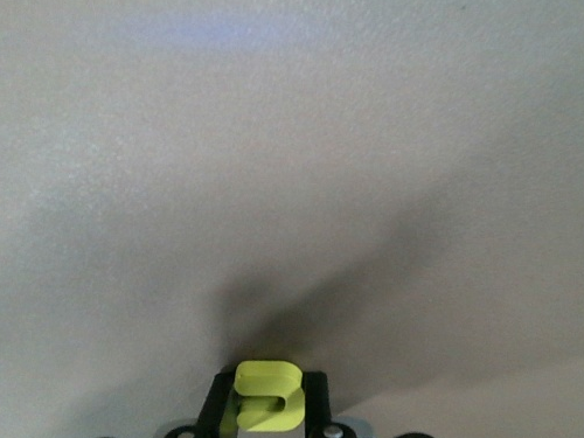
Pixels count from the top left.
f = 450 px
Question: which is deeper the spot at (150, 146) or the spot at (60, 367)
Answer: the spot at (60, 367)

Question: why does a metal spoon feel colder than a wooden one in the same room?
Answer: metal conducts heat away from your hand faster than wood does.

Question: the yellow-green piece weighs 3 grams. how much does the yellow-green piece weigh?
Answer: 3 grams

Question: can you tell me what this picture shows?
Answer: a black gripper with a curvy yellow-green piece between its jaws, over a plain grey surface with a dark shadow on it.

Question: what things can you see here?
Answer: a yellow-green curvy piece, a black gripper, a grey surface and a shadow

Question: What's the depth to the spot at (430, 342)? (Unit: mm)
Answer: about 151 millimetres

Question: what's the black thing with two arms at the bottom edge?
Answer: it looks like the robot's gripper.

